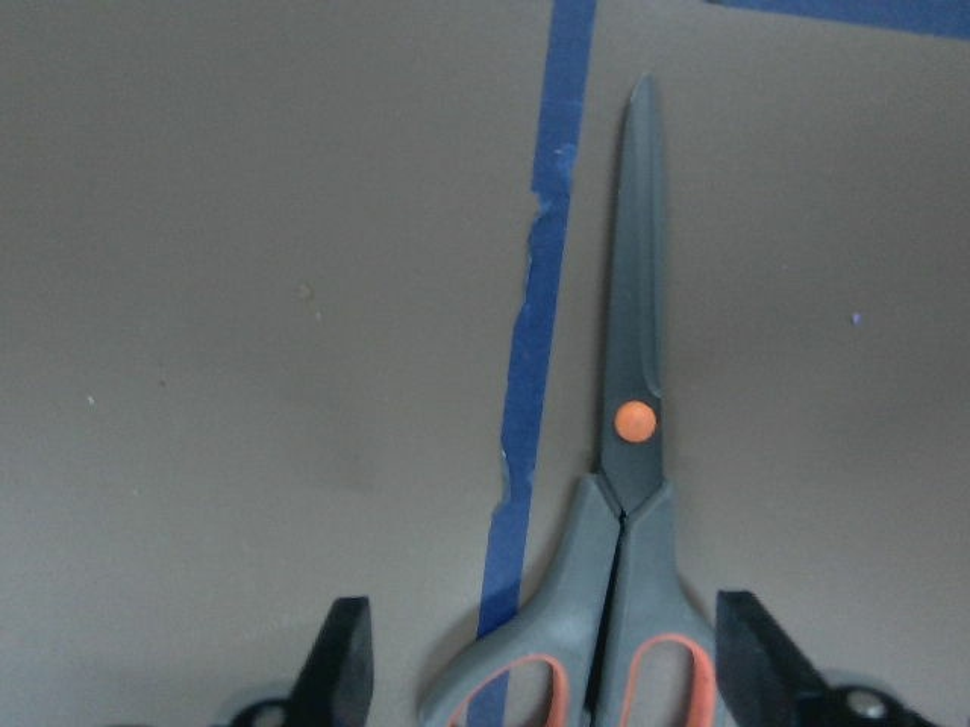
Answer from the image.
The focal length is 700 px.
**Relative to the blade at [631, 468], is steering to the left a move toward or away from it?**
Away from

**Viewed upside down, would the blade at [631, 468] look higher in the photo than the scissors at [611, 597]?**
No

